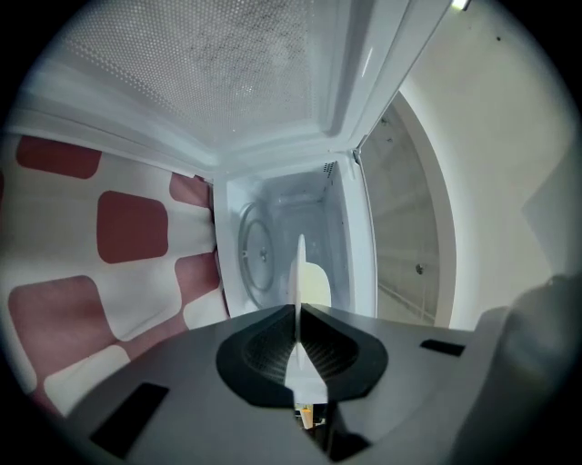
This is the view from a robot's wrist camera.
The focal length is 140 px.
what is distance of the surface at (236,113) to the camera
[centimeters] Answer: 9.5 centimetres
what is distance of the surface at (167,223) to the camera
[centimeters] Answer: 13.8 centimetres
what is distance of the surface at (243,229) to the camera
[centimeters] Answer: 23.7 centimetres
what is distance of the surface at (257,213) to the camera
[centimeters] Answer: 31.9 centimetres
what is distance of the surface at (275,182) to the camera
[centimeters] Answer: 28.9 centimetres
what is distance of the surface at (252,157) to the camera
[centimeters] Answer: 16.6 centimetres
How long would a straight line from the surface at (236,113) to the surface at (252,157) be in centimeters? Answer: 7.2 centimetres
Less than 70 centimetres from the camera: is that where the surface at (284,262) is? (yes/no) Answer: yes
